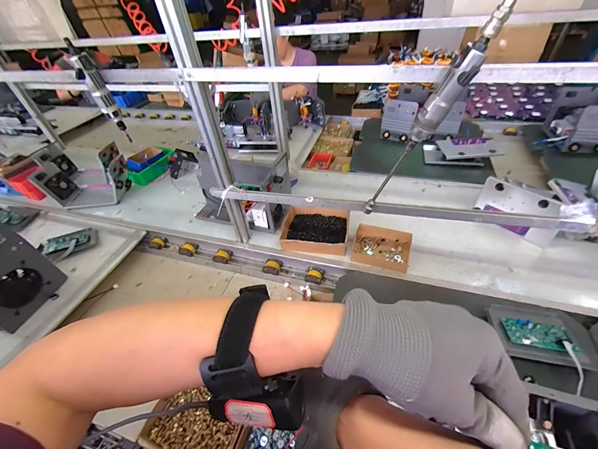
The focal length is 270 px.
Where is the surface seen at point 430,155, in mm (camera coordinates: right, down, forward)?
(597, -313, 1247)

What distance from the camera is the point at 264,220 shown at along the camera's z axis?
958mm

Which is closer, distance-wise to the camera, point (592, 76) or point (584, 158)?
point (592, 76)

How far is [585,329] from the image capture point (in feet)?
2.14

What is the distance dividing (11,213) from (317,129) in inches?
56.73

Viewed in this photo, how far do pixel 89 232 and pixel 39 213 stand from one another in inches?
11.73

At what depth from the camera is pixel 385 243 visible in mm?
901

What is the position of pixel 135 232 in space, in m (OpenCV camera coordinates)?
(-0.625, 0.031, 1.045)

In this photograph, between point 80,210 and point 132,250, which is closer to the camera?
point 132,250

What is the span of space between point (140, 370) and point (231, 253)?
0.82 metres

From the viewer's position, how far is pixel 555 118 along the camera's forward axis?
1314mm

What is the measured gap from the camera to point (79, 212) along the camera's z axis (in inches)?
44.66

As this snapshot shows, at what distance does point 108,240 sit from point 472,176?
1.49 metres

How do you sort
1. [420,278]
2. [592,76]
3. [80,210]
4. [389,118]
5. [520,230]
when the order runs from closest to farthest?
[592,76] < [420,278] < [520,230] < [80,210] < [389,118]

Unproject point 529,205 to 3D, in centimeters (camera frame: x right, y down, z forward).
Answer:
(70.3, -5.8, 83.7)

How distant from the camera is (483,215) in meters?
0.59

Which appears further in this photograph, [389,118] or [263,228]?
[389,118]

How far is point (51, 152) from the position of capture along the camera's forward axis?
1177 millimetres

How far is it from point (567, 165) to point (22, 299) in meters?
2.08

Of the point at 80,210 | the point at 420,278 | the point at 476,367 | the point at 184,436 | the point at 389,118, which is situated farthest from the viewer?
the point at 389,118

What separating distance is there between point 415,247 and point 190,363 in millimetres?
827

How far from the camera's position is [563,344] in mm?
591

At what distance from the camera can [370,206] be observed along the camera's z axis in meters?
0.64
